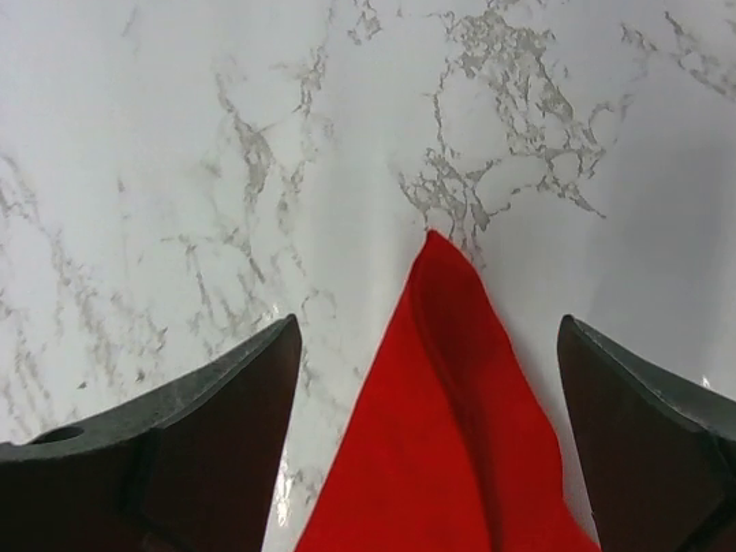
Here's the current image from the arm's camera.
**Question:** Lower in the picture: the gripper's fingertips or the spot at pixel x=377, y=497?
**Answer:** the spot at pixel x=377, y=497

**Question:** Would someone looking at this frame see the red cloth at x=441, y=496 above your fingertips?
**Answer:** no

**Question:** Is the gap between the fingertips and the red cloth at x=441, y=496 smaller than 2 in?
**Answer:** no

